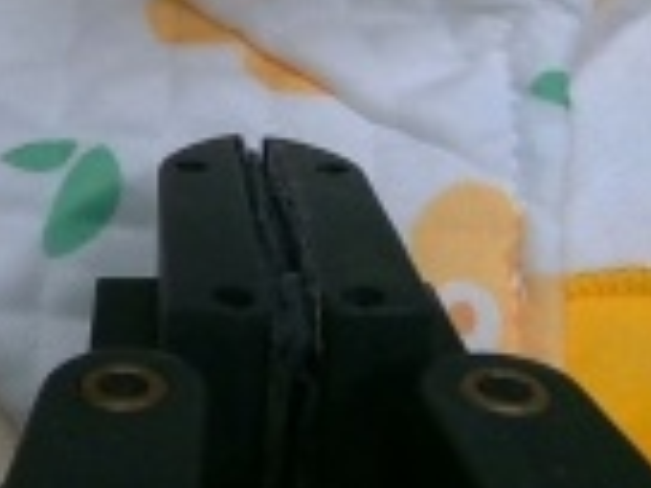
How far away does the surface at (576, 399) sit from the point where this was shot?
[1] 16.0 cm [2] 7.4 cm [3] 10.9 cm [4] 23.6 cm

[2]

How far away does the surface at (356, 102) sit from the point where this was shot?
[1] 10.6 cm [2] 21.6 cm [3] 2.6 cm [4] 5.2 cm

[1]

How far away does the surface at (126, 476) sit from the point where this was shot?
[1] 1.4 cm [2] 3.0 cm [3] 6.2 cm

[3]

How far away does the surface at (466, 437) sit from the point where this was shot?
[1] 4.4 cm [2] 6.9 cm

[2]

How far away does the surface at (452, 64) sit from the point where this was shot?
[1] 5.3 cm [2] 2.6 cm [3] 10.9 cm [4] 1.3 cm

[3]

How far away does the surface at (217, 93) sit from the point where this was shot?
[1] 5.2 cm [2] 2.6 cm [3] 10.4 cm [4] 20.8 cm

[3]

